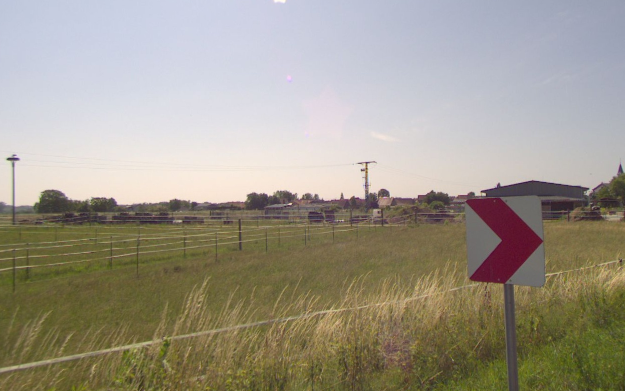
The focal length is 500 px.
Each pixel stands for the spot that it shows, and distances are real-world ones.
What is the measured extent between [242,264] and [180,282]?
502 centimetres

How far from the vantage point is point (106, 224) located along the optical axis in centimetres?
6919

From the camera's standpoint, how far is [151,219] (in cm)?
7876

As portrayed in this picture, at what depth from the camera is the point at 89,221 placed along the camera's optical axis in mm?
69832

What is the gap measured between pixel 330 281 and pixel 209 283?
15.0 ft

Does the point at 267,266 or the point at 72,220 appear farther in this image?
the point at 72,220

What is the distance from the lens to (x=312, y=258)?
82.9 ft

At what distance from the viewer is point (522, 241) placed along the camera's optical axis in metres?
33.2

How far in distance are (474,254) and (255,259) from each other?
11497 mm

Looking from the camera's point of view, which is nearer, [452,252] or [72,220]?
[452,252]

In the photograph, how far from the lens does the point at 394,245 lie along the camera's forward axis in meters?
33.2

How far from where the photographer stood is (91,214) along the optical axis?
78.0 m

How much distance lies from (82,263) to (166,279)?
10.0 m

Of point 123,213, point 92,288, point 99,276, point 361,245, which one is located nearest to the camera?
point 92,288

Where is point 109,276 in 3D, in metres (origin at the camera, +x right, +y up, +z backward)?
(-8.68, -3.33, -21.49)

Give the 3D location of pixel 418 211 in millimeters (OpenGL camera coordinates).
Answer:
(15296, -2305, -71149)

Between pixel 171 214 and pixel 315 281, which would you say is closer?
pixel 315 281

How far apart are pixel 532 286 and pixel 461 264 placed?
6.19m

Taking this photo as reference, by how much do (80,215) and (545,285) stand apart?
258 feet

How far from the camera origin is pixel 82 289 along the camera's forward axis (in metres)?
16.8

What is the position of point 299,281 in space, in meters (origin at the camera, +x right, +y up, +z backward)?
(-0.49, -3.09, -18.46)

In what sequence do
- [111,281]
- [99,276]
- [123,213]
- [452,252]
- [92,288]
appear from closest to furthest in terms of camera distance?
[92,288] → [111,281] → [99,276] → [452,252] → [123,213]

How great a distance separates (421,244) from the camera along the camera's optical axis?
33.5m
